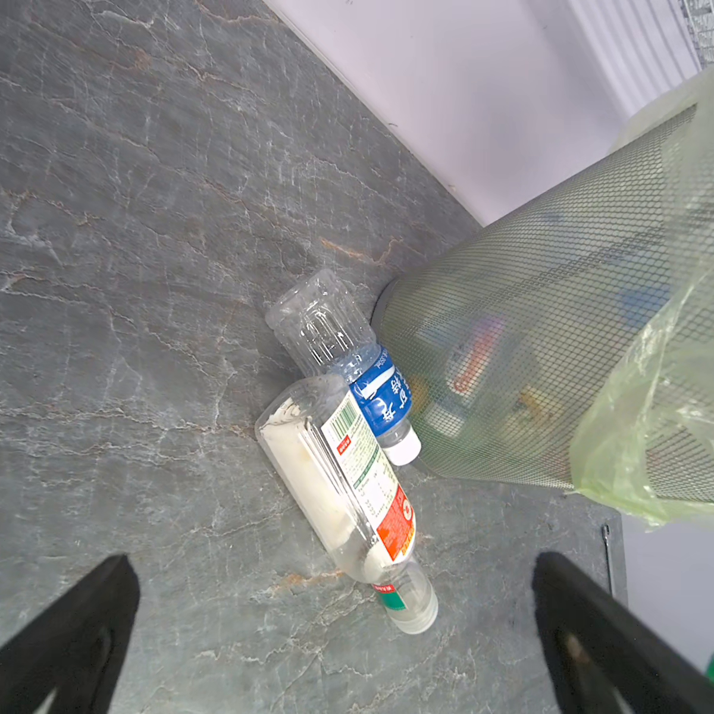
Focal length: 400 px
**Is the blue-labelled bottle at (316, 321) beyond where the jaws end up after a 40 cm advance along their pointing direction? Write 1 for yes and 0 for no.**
0

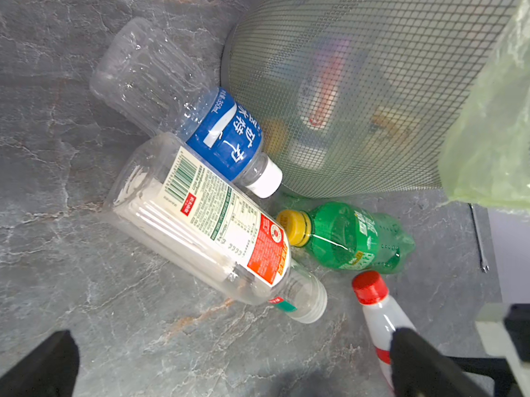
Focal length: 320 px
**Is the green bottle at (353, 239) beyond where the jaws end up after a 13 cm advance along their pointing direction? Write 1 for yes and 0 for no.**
1

